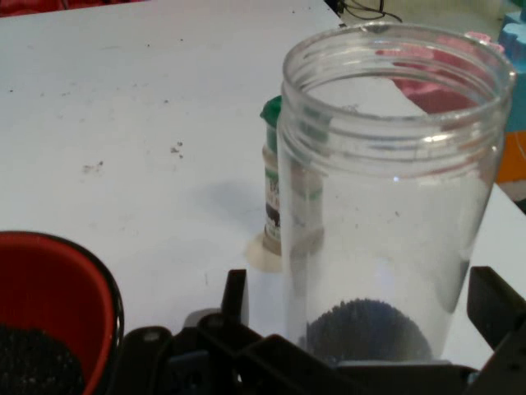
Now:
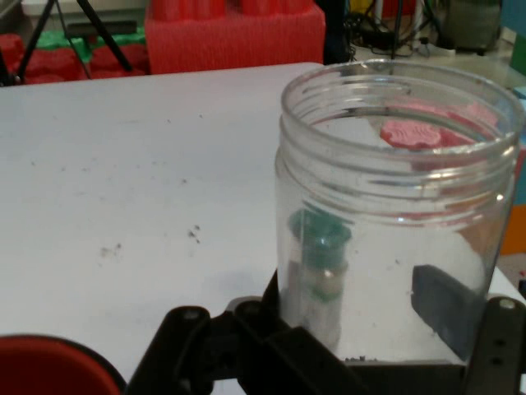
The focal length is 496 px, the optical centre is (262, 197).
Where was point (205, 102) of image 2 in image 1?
[185, 26]
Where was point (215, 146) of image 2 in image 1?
[197, 67]
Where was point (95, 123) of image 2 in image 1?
[73, 49]
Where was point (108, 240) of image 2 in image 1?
[90, 158]
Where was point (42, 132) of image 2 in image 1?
[18, 61]
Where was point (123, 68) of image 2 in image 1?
[101, 0]
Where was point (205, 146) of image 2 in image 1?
[187, 68]
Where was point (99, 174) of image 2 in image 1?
[78, 98]
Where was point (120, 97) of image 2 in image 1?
[97, 24]
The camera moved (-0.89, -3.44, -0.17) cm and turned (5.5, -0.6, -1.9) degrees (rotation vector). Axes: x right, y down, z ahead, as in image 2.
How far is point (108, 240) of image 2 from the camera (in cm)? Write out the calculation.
In image 1: (90, 158)
Lens distortion: small
Without the rotation = (90, 158) rotated by (-5.5, 0.6, 1.9) degrees = (97, 200)
Parallax in y = 200 - 240 = -40 px
Pixels from centre = 200 - 197 = 3 px
Depth = (focal length * move down - pixels from centre * move ahead) / parallax = (496 * (-3.44) - 3 * (-0.17)) / (-40) = (-1706.24 - (-0.51)) / (-40) = -1705.73 / (-40) = 42.6 cm
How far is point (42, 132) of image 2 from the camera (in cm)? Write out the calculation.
In image 1: (18, 61)
Lens distortion: small
Without the rotation = (18, 61) rotated by (-5.5, 0.6, 1.9) degrees = (33, 104)
Parallax in y = 104 - 132 = -28 px
Pixels from centre = 104 - 197 = -93 px
Depth = (focal length * move down - pixels from centre * move ahead) / parallax = (496 * (-3.44) - (-93) * (-0.17)) / (-28) = (-1706.24 - 15.81) / (-28) = -1722.05 / (-28) = 61.5 cm
